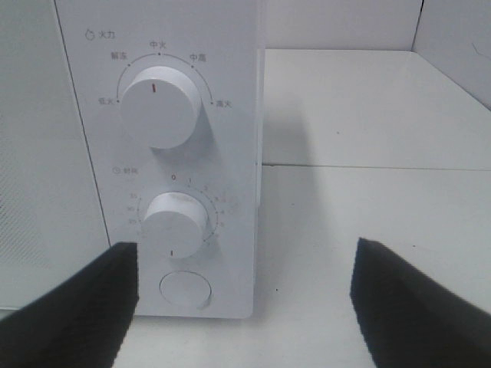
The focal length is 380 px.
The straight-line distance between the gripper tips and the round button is 159 mm.
